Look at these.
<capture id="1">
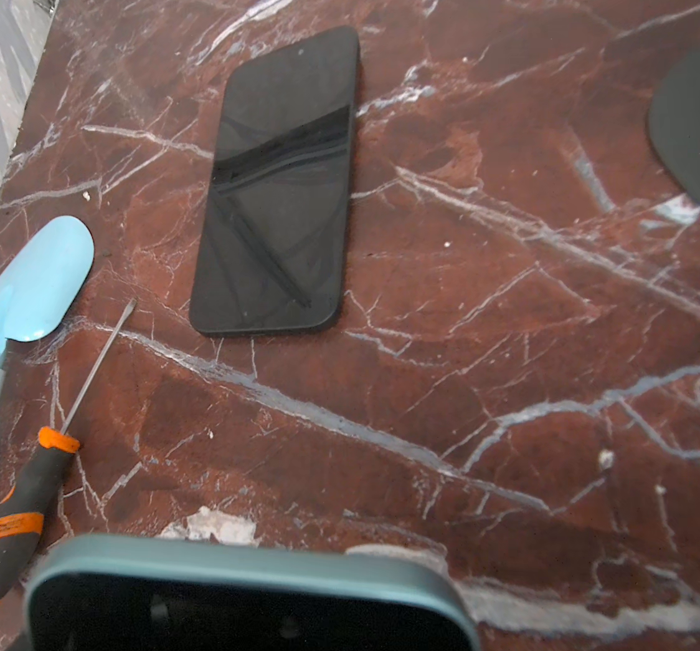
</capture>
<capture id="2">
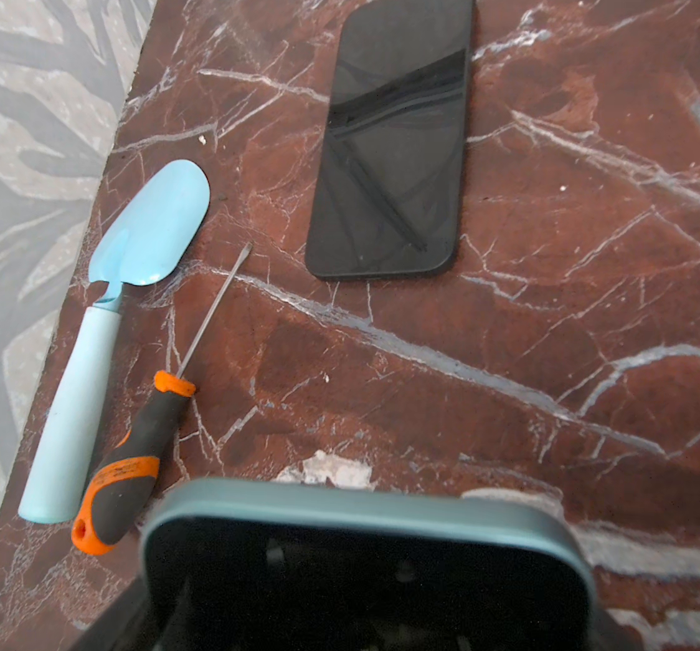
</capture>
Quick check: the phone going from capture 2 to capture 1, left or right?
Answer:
left
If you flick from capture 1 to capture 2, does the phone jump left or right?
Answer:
right
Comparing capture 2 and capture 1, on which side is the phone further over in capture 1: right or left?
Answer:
left
